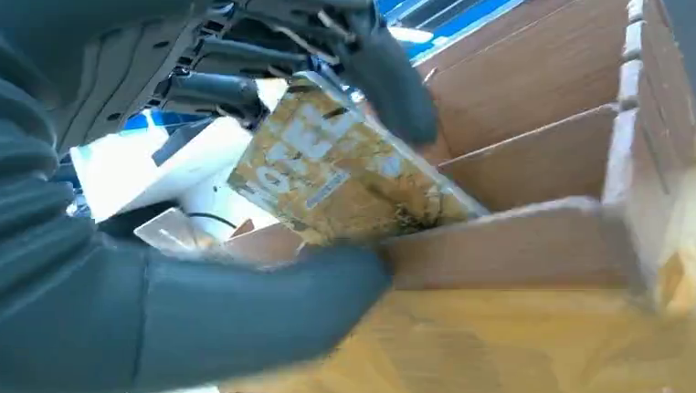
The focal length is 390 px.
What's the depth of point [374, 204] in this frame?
9.1 centimeters
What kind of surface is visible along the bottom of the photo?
A yellowish-tan surface with a wood-like appearance is visible along the bottom.
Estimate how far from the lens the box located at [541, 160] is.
9.2 centimeters
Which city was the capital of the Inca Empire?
The capital of the Inca Empire was Cusco.
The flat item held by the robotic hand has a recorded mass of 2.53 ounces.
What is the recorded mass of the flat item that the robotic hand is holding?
The recorded mass of the flat item is 2.53 ounces.
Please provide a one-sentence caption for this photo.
A dark robotic hand holds a flat, lettered, yellowish item beside a brown compartmented container.
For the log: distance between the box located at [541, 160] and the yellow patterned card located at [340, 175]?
4.7 centimeters
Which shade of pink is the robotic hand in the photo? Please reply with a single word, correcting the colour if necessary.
Black
